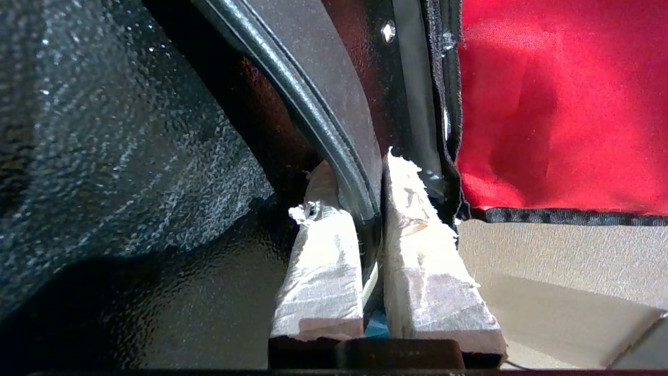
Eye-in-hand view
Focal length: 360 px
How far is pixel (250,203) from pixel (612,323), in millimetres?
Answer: About 431 millimeters
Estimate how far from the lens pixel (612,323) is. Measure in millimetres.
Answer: About 376 millimeters
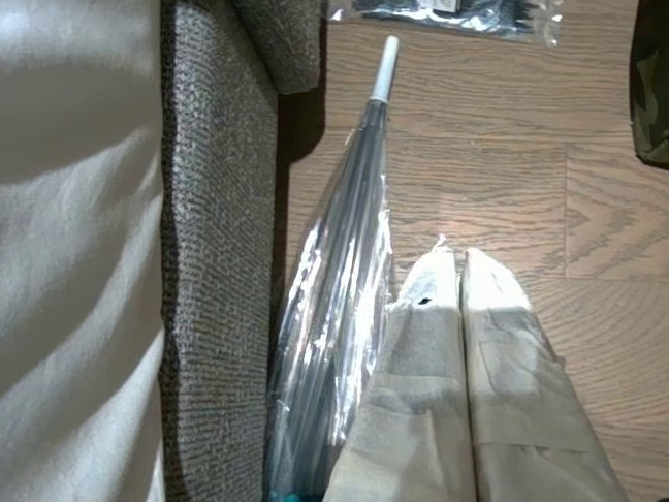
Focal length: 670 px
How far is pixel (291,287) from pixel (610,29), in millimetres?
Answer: About 411 millimeters
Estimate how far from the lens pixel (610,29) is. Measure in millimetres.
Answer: About 666 millimeters
